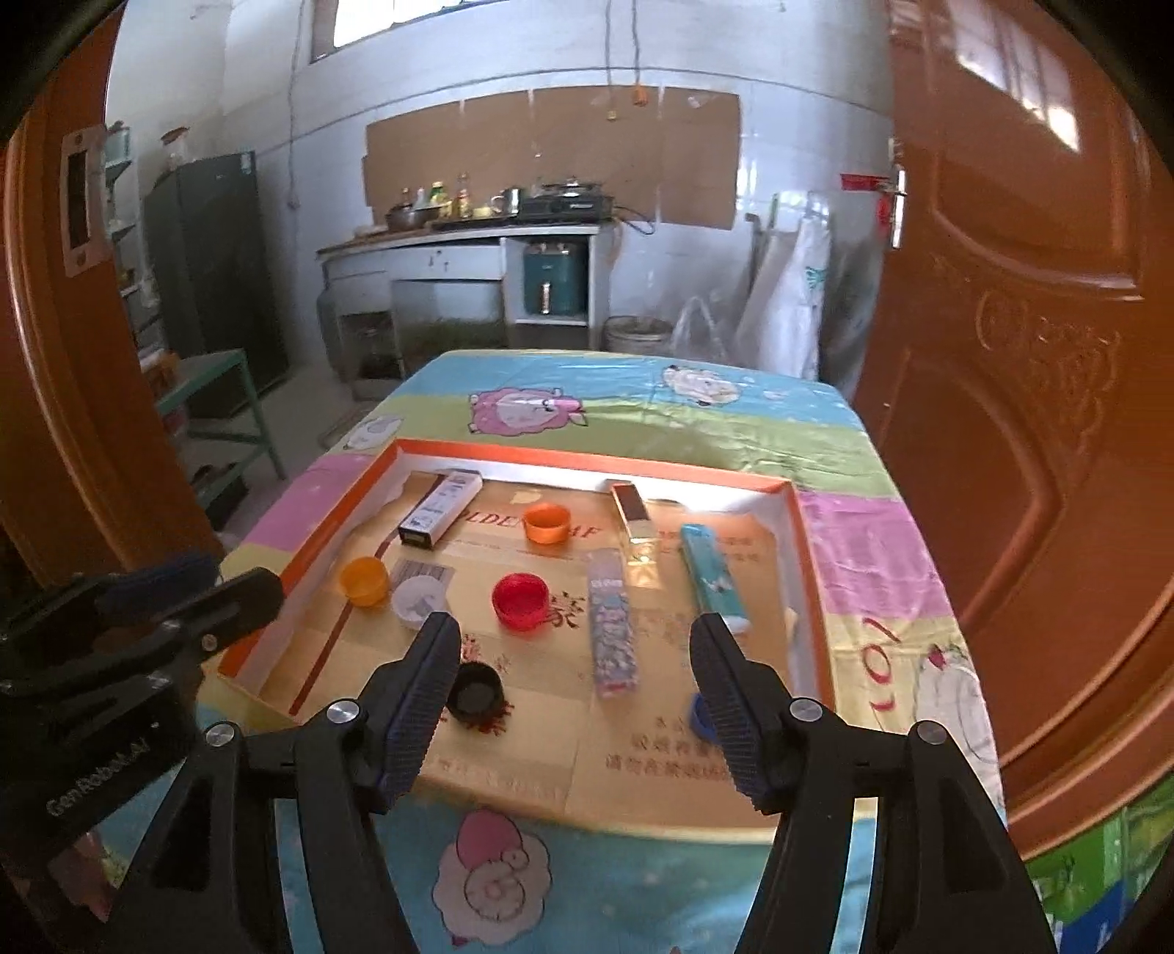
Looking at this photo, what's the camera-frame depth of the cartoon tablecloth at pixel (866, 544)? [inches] Close to 11.3 in.
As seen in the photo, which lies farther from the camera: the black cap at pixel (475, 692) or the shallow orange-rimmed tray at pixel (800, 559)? Looks like the shallow orange-rimmed tray.
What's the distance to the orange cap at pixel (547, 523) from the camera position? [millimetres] It's about 297 mm away.
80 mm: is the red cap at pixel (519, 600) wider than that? nope
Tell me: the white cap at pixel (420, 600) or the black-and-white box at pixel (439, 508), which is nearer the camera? The white cap sits closer.
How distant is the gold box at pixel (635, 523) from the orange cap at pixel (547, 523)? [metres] The distance is about 0.060 m.
